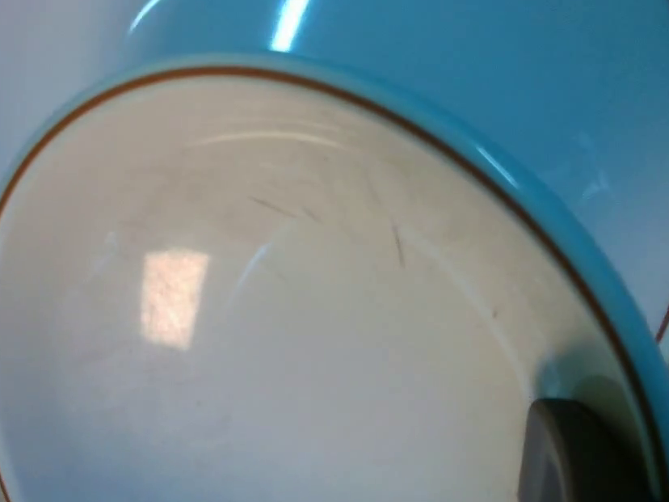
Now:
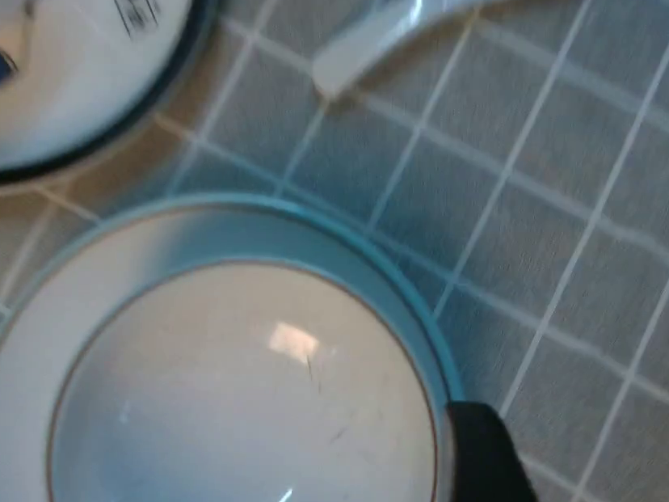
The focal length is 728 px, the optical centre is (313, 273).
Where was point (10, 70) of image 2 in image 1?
out of view
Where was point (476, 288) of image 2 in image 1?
out of view
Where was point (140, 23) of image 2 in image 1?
out of view
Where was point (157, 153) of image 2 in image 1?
out of view
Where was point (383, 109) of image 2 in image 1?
out of view
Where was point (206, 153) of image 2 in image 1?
out of view
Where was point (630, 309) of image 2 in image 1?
out of view
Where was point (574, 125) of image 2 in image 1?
out of view
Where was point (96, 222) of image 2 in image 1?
out of view
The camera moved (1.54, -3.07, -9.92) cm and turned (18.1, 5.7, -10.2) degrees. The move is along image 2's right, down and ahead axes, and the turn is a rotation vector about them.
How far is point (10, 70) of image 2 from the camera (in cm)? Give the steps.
Same point in image 1: out of view, so can't triangulate
Depth by eye ≈ 29.7 cm
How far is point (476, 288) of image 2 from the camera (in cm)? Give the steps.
Same point in image 1: out of view, so can't triangulate
Depth by eye ≈ 29.3 cm
